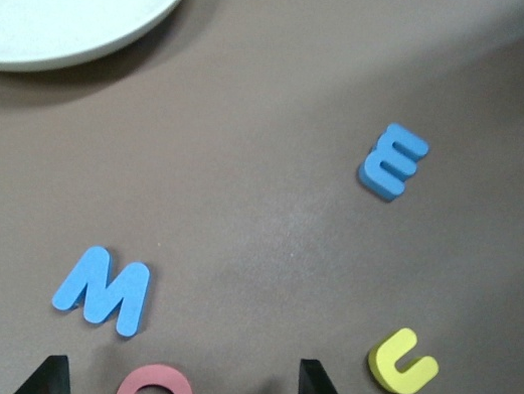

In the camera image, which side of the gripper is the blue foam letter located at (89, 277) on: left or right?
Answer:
left
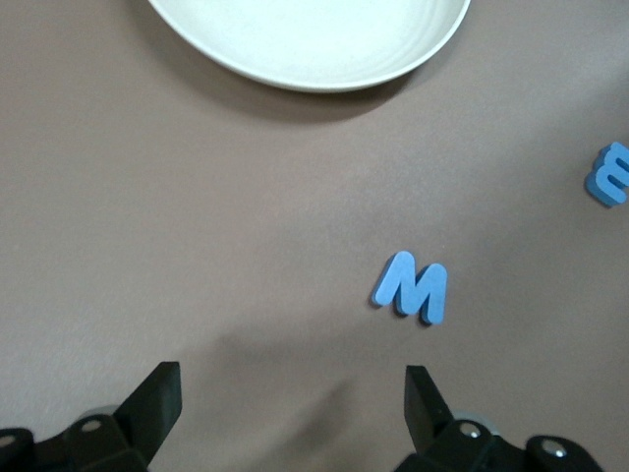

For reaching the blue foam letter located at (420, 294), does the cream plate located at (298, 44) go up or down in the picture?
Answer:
down
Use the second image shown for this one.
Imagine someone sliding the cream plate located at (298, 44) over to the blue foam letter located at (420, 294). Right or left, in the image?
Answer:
right
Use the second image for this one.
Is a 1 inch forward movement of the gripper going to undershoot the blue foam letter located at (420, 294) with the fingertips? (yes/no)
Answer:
yes
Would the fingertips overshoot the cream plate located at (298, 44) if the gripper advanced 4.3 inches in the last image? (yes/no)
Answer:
yes
